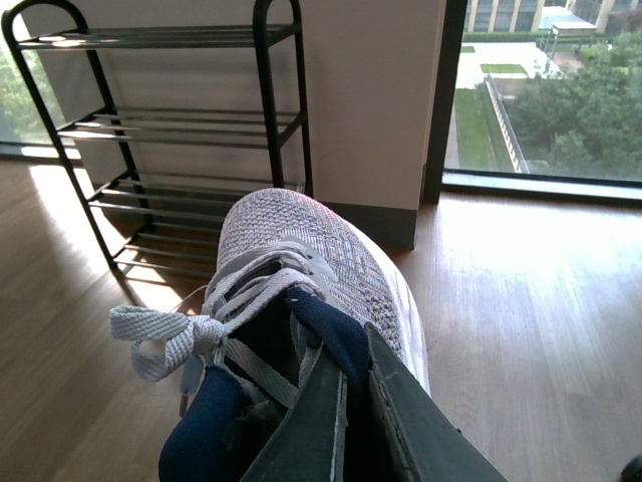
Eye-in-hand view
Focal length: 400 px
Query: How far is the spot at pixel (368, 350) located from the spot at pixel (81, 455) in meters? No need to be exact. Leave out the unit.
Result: 0.78
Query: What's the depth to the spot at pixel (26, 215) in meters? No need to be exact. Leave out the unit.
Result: 1.25
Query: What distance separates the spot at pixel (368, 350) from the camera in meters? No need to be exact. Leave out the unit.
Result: 0.08
